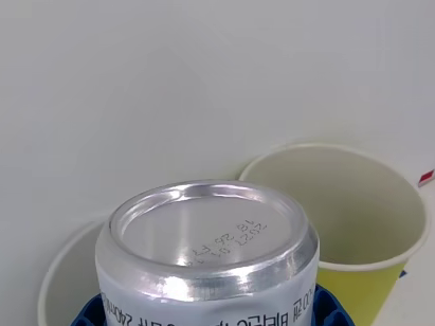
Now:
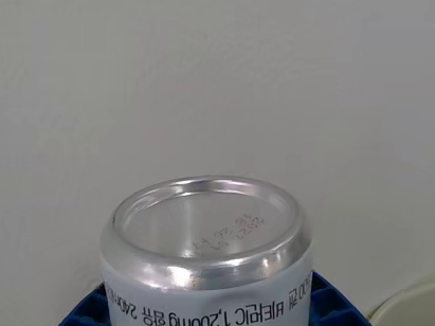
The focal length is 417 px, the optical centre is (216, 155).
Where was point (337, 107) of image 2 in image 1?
[231, 20]
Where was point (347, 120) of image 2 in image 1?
[238, 29]
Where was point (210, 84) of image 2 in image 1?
[154, 0]
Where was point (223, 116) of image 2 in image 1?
[162, 20]
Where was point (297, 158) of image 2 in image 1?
[206, 49]
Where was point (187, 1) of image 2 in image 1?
out of view
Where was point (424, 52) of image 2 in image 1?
out of view
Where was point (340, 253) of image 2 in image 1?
[234, 114]
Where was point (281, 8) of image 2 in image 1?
out of view
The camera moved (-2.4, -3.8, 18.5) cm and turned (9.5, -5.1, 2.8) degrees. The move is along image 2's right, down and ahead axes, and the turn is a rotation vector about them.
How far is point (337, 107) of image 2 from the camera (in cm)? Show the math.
Match in image 1: (231, 20)
Lens distortion: small
Without the rotation = (231, 20) rotated by (-9.5, 5.1, -2.8) degrees = (262, 91)
Parallax in x = 262 - 337 = -75 px
Pixels from centre = 262 - 216 = 46 px
Depth = (focal length · move right - pixels from centre · move ahead) / parallax = (417 · (-2.4) - 46 · 18.5) / (-75) = (-1000.8 - 851) / (-75) = -1851.8 / (-75) = 24.7 cm
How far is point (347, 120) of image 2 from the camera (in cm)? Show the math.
Match in image 1: (238, 29)
Lens distortion: small
Without the rotation = (238, 29) rotated by (-9.5, 5.1, -2.8) degrees = (270, 99)
Parallax in x = 270 - 347 = -77 px
Pixels from centre = 270 - 216 = 54 px
Depth = (focal length · move right - pixels from centre · move ahead) / parallax = (417 · (-2.4) - 54 · 18.5) / (-77) = (-1000.8 - 999) / (-77) = -1999.8 / (-77) = 26.0 cm
